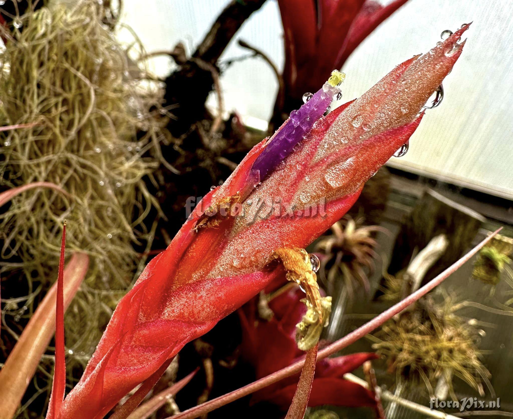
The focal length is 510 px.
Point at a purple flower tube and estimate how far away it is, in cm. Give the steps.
Position in the image: (296, 128)
Edges: (252, 178), (343, 74)
Span in pixels = √((343 - 252)² + (178 - 74)²) = 138 px
True span ≈ 2.5 cm
Depth = focal length × true span / span in pixels = 510 × 2.5 / 138 = 9.2 cm
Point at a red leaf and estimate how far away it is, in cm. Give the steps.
Position in the image: (58, 341)
Edges: (55, 417), (65, 221)
Span in pixels = √((65 - 55)² + (417 - 221)²) = 196 px
True span ≈ 3.7 cm
Depth = focal length × true span / span in pixels = 510 × 3.7 / 196 = 9.6 cm
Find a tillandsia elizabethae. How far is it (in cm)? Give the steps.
Position in the image: (254, 243)
Edges: (48, 415), (467, 24)
Span in pixels = √((467 - 48)² + (415 - 24)²) = 573 px
True span ≈ 10.1 cm
Depth = focal length × true span / span in pixels = 510 × 10.1 / 573 = 9.0 cm
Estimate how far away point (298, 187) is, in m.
0.088
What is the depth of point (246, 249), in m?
0.089
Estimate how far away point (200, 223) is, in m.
0.090
